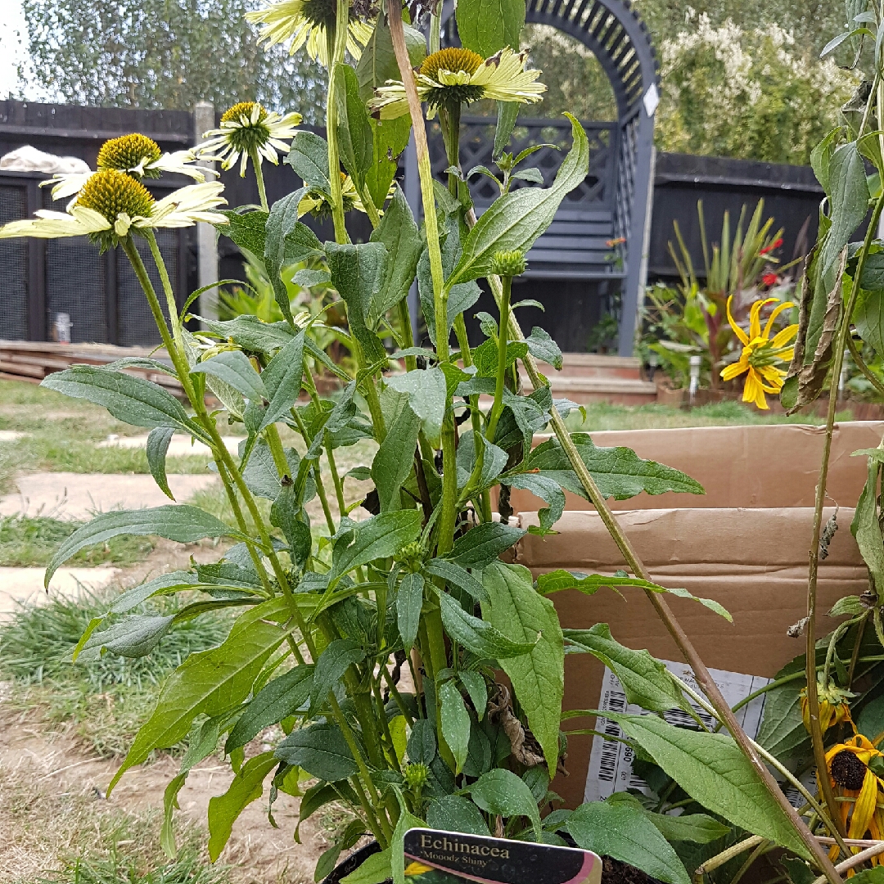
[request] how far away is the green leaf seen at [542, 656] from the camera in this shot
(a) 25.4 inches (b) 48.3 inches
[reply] a
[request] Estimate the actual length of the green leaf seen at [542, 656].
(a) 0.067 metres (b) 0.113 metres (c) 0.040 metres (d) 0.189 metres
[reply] b
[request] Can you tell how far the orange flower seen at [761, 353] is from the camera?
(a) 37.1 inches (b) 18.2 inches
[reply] a
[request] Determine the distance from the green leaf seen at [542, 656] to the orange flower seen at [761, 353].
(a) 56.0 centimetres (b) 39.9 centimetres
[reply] b
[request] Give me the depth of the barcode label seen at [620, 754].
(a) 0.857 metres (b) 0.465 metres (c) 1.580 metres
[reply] a
